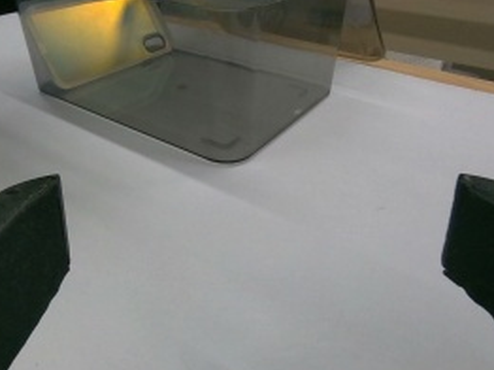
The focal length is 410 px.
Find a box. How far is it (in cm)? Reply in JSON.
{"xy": [183, 44], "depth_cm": 23.9}
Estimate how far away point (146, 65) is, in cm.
26.6
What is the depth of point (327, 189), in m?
0.250
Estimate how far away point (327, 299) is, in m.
0.181
